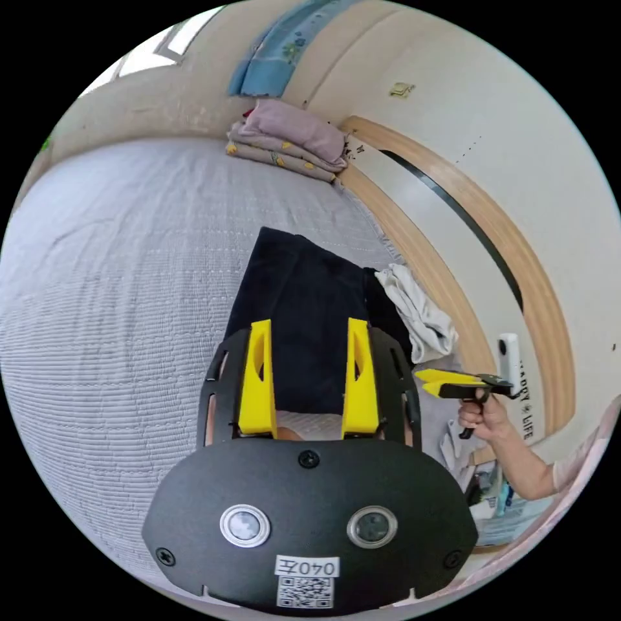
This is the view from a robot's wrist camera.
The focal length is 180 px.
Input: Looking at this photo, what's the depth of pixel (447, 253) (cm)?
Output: The camera is 55 centimeters from pixel (447, 253).
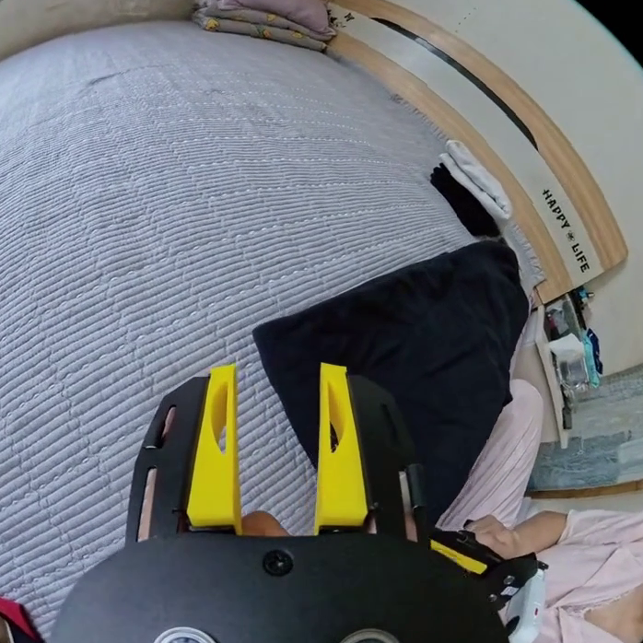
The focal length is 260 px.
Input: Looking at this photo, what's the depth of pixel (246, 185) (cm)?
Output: The camera is 35 centimeters from pixel (246, 185).
